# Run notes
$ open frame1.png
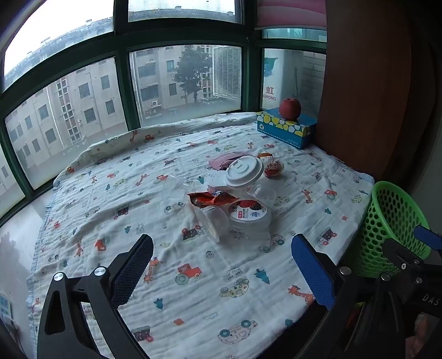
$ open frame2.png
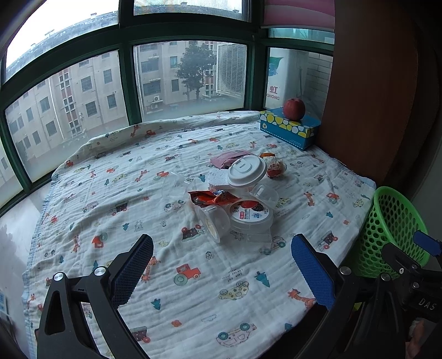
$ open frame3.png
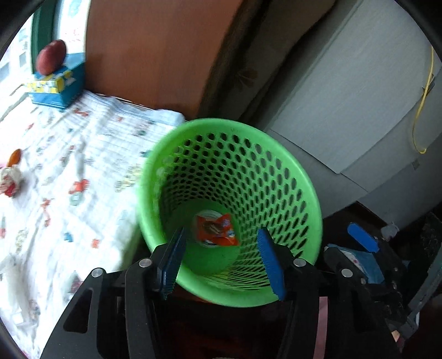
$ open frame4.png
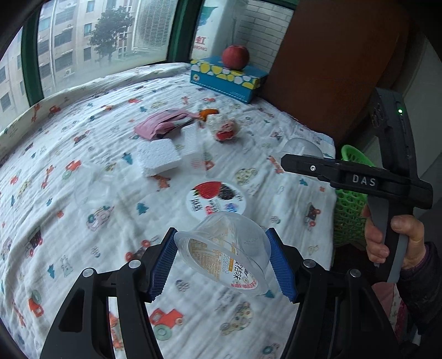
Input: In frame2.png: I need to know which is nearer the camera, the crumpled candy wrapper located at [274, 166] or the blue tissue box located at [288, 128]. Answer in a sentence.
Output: I'd say the crumpled candy wrapper.
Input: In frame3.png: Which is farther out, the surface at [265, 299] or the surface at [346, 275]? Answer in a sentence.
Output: The surface at [265, 299] is further away.
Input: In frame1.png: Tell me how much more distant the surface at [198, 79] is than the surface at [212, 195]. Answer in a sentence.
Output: The surface at [198, 79] is farther by 353 millimetres.
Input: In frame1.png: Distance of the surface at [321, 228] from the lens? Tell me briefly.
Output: 297 millimetres.
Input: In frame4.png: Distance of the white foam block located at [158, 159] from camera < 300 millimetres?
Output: yes
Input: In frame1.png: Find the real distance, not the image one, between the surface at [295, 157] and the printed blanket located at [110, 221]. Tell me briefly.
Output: Somewhere around 564 millimetres.
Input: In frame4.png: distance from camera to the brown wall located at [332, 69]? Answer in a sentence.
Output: Its depth is about 309 millimetres.
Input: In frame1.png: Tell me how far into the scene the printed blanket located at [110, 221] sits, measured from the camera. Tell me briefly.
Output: Depth: 334 millimetres.
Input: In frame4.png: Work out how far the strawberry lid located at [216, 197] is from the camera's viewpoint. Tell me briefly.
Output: 213 millimetres, roughly.
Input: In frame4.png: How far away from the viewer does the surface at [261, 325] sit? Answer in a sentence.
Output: It's roughly 147 millimetres from the lens.
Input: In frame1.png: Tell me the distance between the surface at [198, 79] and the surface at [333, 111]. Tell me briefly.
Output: Just about 588 millimetres.
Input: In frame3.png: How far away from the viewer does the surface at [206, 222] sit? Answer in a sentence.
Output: It's roughly 392 millimetres from the lens.
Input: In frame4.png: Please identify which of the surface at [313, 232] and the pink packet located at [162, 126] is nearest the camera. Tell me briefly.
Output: Looks like the surface at [313, 232].
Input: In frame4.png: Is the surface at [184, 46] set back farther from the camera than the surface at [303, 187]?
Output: yes
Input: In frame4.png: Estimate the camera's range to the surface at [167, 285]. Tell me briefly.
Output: Looks like 162 millimetres.
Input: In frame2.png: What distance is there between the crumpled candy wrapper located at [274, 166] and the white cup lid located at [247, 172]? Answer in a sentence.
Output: It comes to 97 millimetres.
